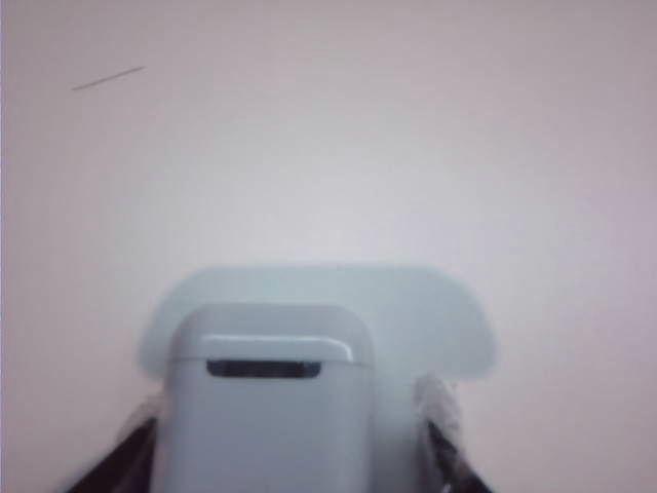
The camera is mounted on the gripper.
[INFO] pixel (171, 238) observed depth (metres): 0.127
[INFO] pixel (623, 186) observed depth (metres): 0.133
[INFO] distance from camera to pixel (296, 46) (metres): 0.154
